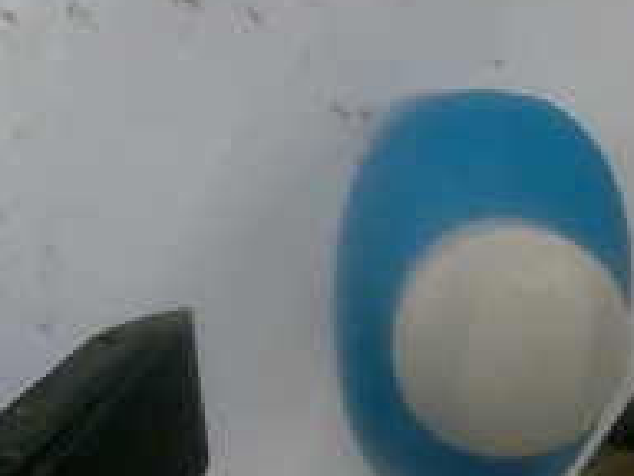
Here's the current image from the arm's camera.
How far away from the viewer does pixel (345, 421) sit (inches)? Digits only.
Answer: 12.1
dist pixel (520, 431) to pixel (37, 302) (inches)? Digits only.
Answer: 10.0
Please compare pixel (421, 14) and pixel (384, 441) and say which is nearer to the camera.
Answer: pixel (384, 441)
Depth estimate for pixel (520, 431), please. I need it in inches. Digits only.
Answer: 3.6
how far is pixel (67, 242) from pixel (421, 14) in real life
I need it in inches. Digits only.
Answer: 6.5
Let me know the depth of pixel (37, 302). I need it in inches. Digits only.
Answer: 12.1
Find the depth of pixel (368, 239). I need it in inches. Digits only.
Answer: 4.8
